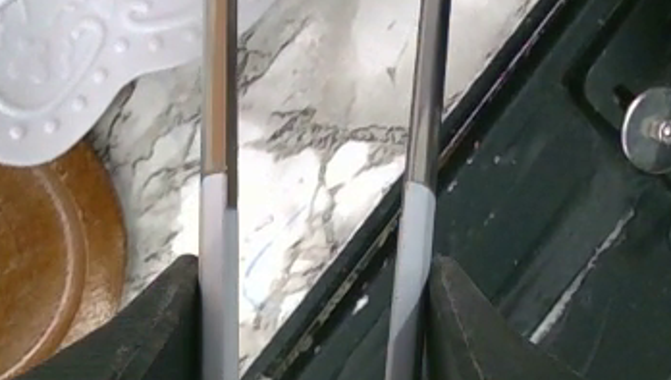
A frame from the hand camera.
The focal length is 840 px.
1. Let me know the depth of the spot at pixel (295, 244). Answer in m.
0.262m.
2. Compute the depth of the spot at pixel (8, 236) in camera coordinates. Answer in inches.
9.0in.
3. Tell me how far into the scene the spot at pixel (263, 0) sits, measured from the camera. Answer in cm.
22.7cm.
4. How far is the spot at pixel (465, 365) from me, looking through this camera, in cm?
9.5cm.
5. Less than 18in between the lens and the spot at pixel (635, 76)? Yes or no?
Yes.
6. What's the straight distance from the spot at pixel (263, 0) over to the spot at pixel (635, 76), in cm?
13.0cm.
